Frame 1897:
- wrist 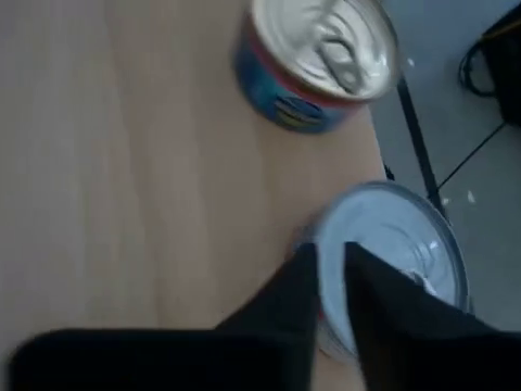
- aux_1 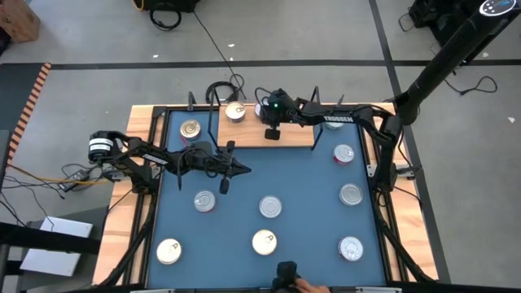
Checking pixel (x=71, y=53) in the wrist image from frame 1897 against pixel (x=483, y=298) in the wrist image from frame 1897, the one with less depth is pixel (x=71, y=53) in the wrist image from frame 1897.
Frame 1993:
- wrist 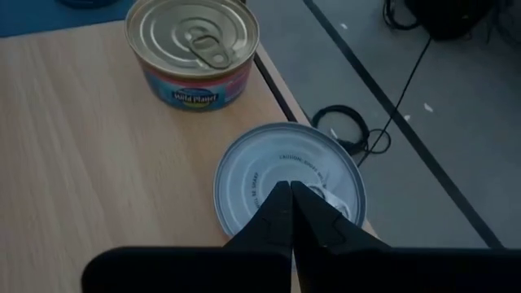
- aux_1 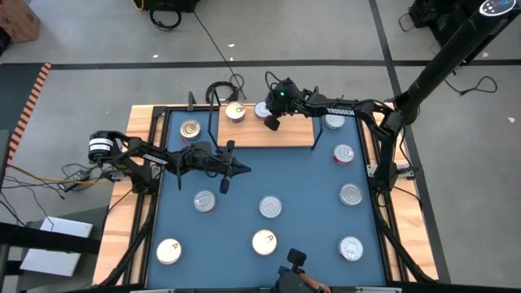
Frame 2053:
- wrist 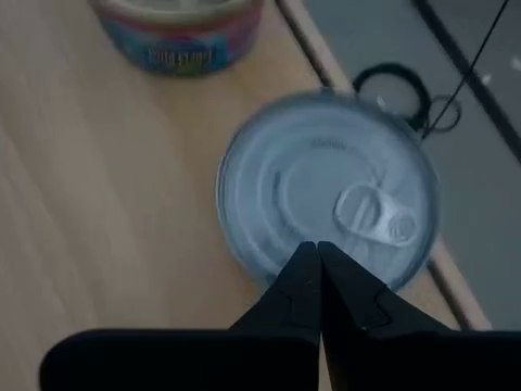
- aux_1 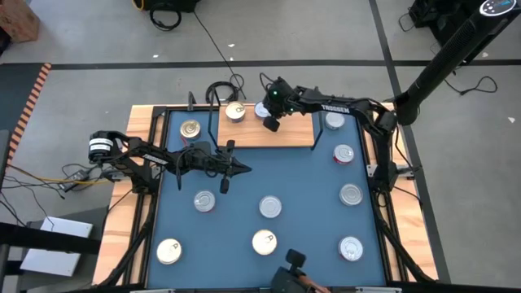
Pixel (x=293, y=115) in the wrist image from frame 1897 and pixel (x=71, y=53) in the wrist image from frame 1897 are 0.1m apart.
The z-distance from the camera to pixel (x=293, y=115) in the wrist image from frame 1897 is 0.2m.
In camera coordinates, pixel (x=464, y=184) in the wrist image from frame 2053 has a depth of 1.1m.
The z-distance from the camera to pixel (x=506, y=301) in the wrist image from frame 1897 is 1.3m.
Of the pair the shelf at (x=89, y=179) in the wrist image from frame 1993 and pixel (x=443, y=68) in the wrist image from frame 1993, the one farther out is pixel (x=443, y=68) in the wrist image from frame 1993.
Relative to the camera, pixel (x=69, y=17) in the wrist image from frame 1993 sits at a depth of 0.3m.
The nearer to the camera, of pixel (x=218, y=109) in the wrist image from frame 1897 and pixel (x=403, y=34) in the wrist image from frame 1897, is pixel (x=218, y=109) in the wrist image from frame 1897.
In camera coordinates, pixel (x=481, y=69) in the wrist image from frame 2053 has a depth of 1.2m.
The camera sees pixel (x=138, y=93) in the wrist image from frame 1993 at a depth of 0.2m.
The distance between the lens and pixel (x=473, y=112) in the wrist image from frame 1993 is 1.4m.
